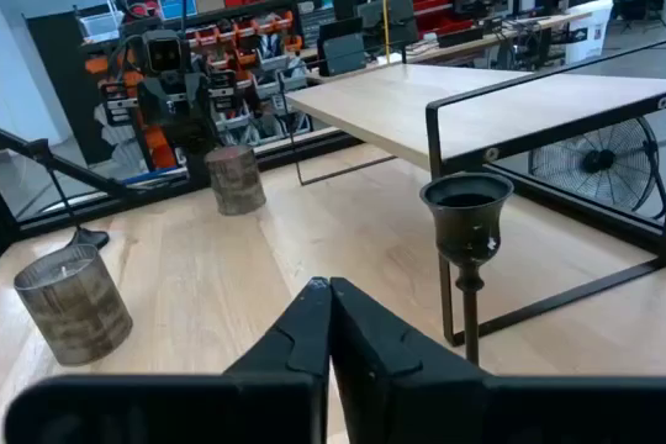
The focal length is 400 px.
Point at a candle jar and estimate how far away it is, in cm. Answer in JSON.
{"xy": [64, 285], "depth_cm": 33.8}
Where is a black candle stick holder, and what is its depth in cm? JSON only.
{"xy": [464, 197], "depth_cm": 14.3}
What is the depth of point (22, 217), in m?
0.749
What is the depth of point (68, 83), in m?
3.667
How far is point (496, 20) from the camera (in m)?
2.562
